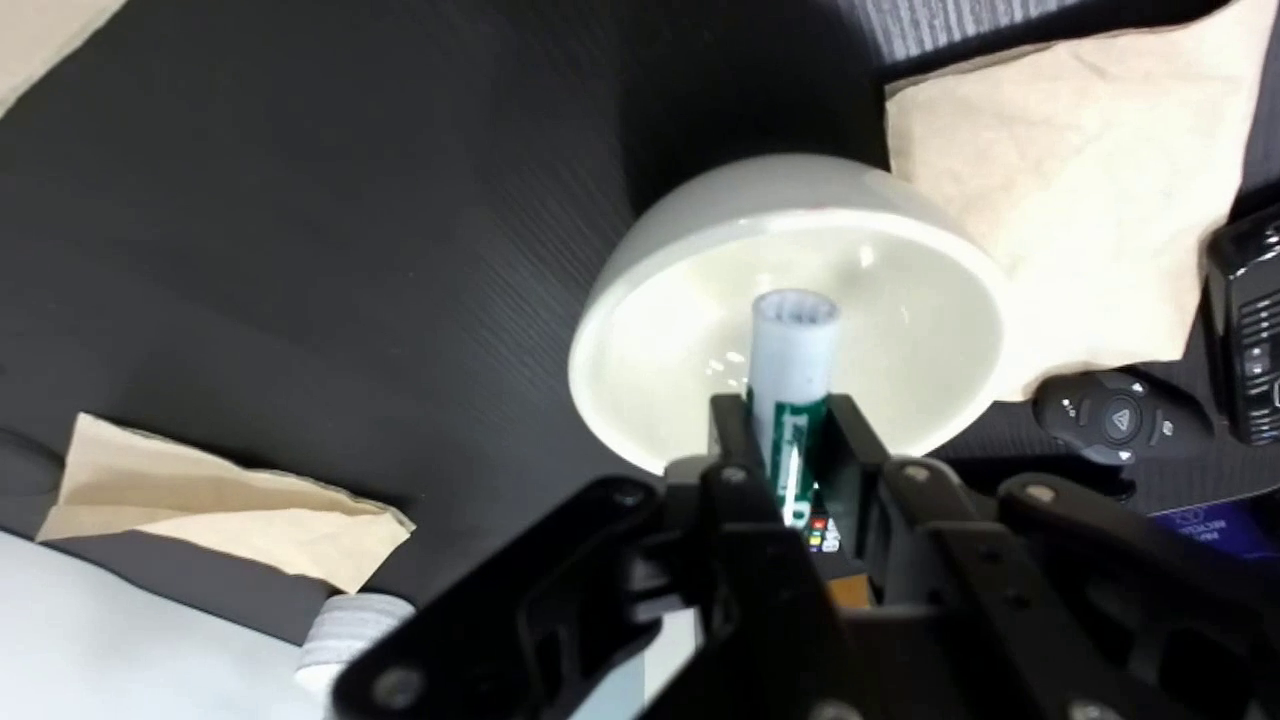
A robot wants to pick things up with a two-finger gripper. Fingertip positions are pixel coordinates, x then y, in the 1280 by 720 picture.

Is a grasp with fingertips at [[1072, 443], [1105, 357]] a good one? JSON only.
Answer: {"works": true}

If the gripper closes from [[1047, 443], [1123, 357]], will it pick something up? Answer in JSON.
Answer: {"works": true}

